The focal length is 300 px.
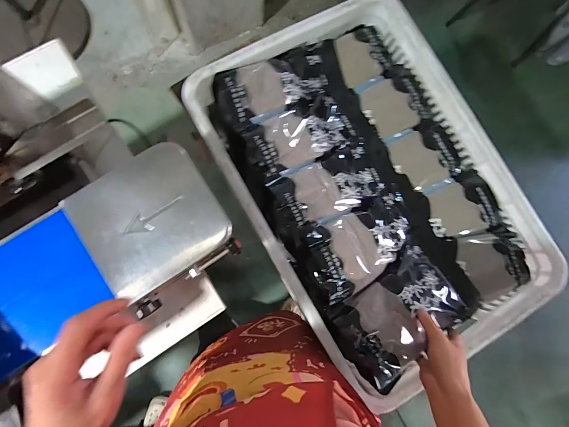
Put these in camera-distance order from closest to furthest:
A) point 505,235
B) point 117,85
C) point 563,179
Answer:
1. point 505,235
2. point 117,85
3. point 563,179

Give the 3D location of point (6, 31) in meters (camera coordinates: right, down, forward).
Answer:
(-1.026, -0.670, 1.104)

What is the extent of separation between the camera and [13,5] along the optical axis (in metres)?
1.064

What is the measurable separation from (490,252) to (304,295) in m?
0.350

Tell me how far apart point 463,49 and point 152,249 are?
5.000 ft

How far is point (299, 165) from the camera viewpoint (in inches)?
19.40

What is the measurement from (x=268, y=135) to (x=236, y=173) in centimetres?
8.2

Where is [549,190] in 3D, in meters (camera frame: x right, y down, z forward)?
(1.239, -0.107, 1.401)

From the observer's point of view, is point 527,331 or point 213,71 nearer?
point 213,71

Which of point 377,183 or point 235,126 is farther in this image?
point 377,183

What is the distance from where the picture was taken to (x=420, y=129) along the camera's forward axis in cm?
55.3

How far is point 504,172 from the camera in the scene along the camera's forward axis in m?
0.510

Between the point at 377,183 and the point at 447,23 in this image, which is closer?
the point at 377,183

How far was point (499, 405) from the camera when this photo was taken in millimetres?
1245

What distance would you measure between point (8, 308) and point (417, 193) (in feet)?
2.037

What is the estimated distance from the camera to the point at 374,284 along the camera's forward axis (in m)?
0.474

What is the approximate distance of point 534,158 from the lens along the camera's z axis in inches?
53.94

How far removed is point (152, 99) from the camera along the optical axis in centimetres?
125.4

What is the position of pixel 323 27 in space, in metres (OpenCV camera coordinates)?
(0.069, -0.332, 0.535)

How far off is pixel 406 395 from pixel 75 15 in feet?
5.272

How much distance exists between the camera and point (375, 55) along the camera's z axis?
571 millimetres

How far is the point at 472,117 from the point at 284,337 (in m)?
0.512

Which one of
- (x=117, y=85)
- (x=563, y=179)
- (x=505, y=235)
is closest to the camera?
(x=505, y=235)
